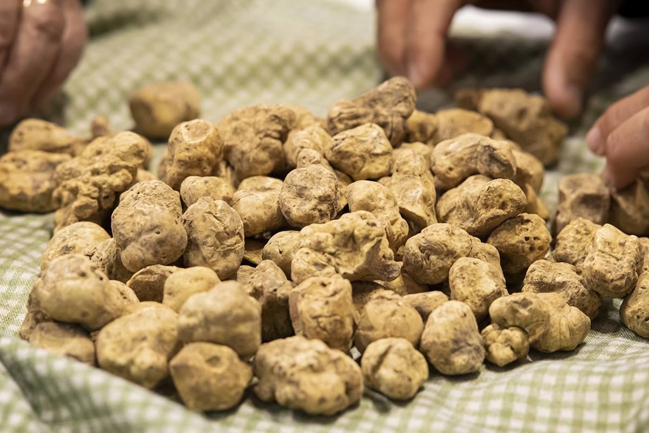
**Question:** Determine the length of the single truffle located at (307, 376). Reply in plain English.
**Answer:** It's about 40 mm long.

